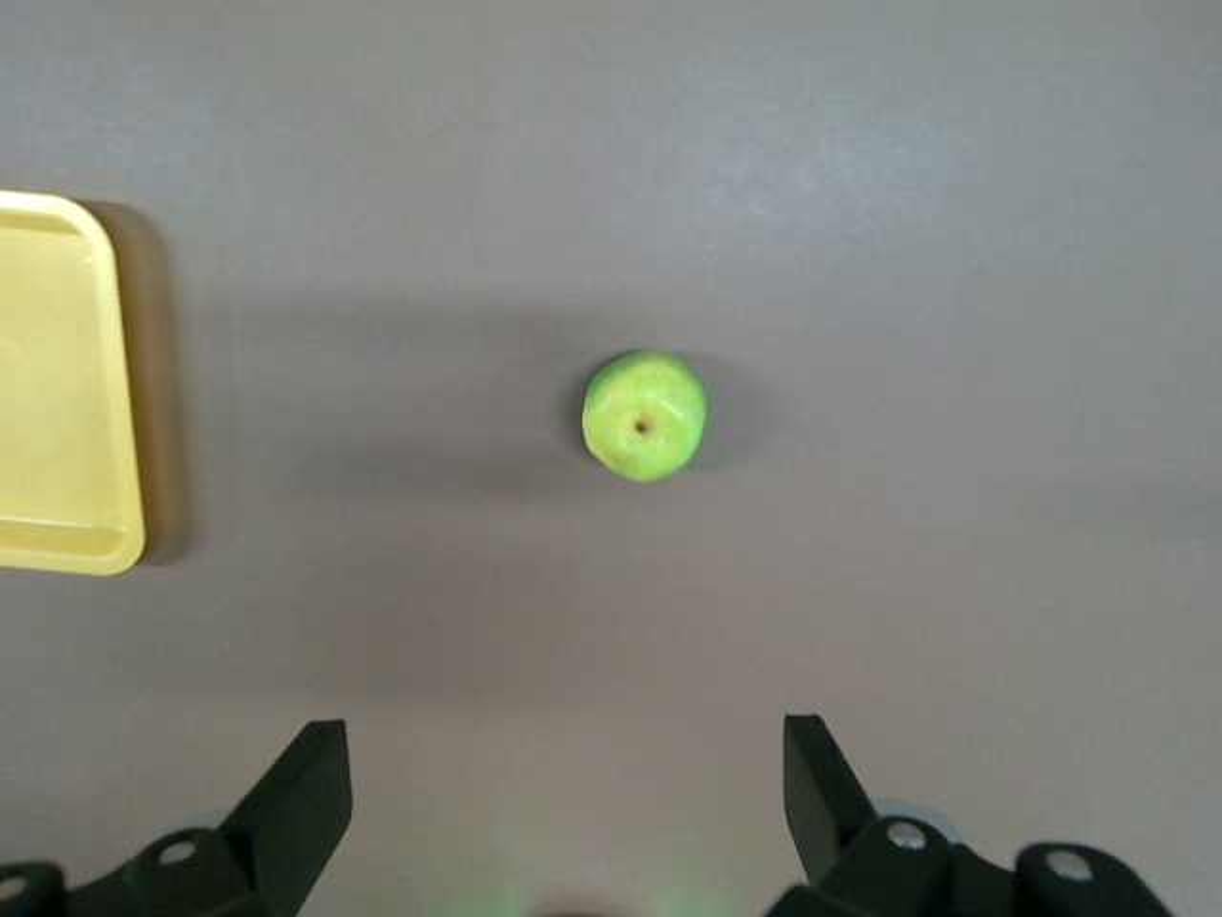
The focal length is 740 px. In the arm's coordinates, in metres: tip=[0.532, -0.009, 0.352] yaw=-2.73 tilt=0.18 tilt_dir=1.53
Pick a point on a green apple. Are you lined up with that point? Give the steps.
Green apple: at (646, 409)
Going straight down, the gripper lands at: (631, 426)
Offset right in the image ≈ 0.008 m
Offset up in the image ≈ 0.011 m
Image right, in the arm's axes = (cos(yaw), sin(yaw)) = (cos(-2.73), sin(-2.73)) = (-0.916, -0.400)
Image up, in the arm's axes = (-sin(yaw), cos(yaw)) = (0.400, -0.916)
Move = offset right · image right + offset up · image up = 0.008 · (-0.916, -0.400) + 0.011 · (0.400, -0.916) = (-0.003, -0.013) m
Target = tip + move = (0.532, -0.009) + (-0.003, -0.013) = (0.529, -0.022) m
Length of the move = √((-0.003)² + (-0.013)²) = 0.013 m
Lined up (within 0.02 m)? 0.013 < 0.02, so yes
